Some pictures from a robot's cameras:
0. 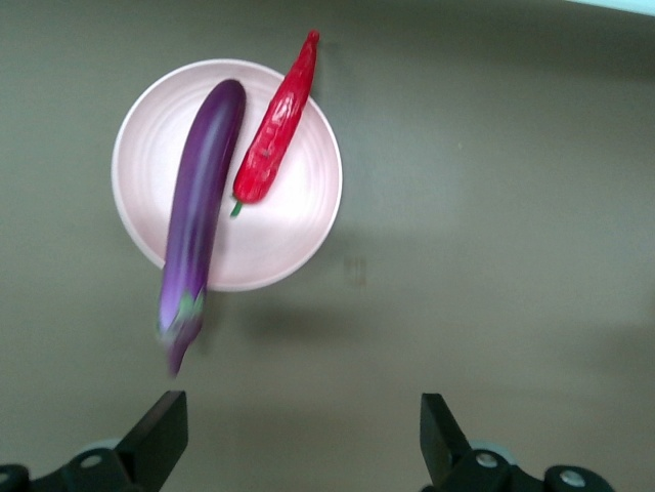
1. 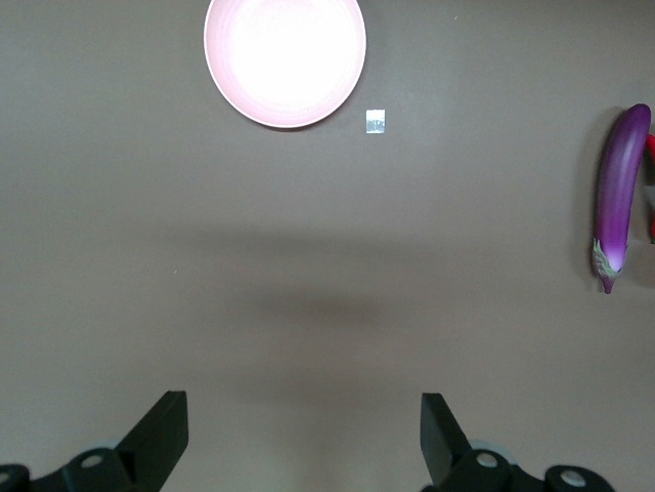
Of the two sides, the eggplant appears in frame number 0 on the left.
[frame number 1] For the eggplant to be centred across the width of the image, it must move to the left.
